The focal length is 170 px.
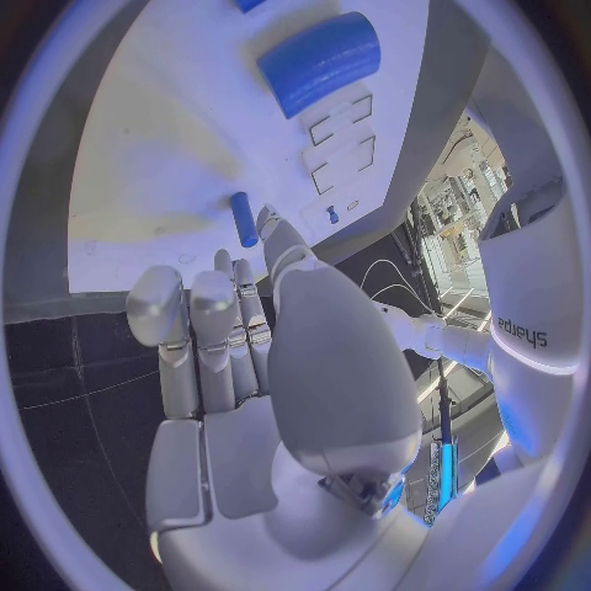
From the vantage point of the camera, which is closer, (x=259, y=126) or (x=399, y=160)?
(x=259, y=126)

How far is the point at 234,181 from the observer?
13.1 centimetres

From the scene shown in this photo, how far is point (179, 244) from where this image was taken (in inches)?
6.39

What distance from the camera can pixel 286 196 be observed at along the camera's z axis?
182 millimetres

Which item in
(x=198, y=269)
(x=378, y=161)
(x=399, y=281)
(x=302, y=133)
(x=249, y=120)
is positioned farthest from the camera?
(x=399, y=281)

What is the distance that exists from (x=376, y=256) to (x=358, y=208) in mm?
509

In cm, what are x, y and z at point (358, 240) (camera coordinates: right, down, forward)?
(24.2, -15.1, 54.0)

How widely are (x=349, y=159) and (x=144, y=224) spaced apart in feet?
0.647

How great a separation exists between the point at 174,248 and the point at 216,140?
11.7 cm

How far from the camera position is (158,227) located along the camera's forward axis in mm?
123

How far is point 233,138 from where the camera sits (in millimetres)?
95

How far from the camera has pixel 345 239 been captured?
45.7cm

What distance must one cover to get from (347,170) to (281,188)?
73 mm

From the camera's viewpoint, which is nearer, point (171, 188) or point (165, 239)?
point (171, 188)

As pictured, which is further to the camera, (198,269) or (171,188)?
(198,269)

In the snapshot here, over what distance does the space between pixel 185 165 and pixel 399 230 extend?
0.865 metres

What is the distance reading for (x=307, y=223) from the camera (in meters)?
0.260

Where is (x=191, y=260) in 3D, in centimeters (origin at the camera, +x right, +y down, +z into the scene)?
(-13.5, -3.8, 20.4)

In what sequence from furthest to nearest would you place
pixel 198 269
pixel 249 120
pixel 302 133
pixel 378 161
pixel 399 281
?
1. pixel 399 281
2. pixel 198 269
3. pixel 378 161
4. pixel 302 133
5. pixel 249 120

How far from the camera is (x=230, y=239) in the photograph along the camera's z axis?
0.209 meters

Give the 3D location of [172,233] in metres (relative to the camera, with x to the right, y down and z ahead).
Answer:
(-0.120, -0.051, 0.142)

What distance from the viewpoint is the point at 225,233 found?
192 millimetres

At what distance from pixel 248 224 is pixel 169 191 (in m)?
0.070
